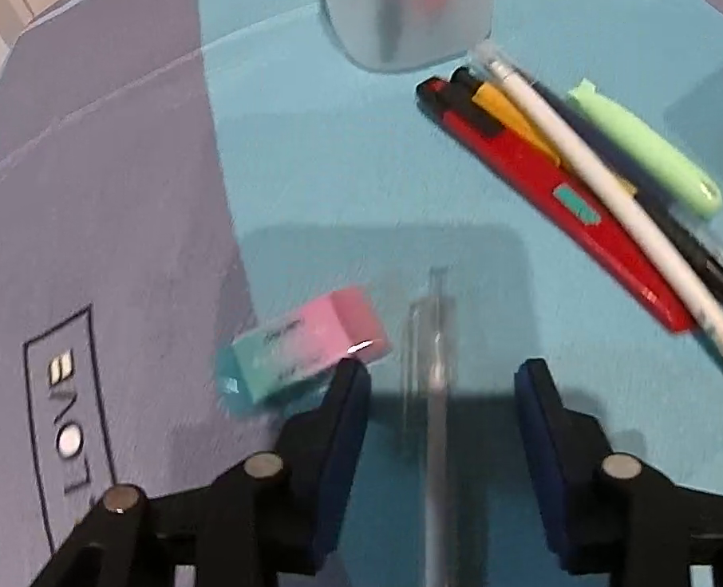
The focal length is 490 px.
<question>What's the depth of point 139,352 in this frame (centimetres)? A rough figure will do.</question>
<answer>15 centimetres</answer>
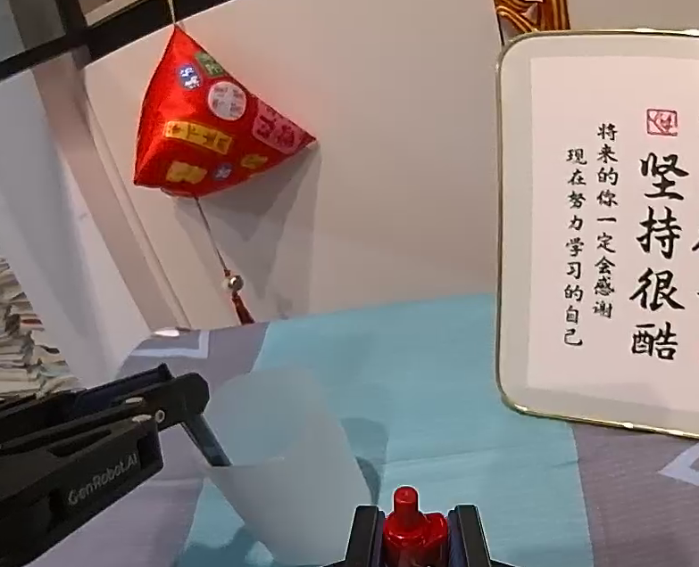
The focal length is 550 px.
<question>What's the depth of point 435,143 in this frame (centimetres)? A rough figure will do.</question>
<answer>61 centimetres</answer>
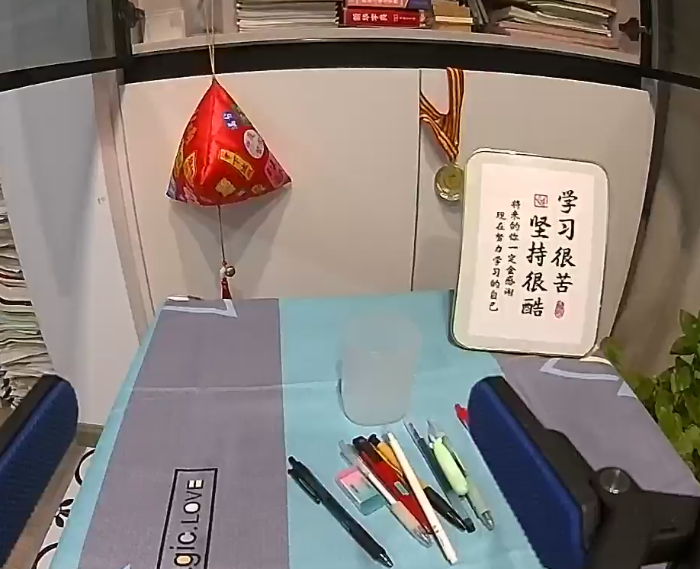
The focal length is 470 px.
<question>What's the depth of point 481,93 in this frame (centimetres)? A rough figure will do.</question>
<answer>75 centimetres</answer>
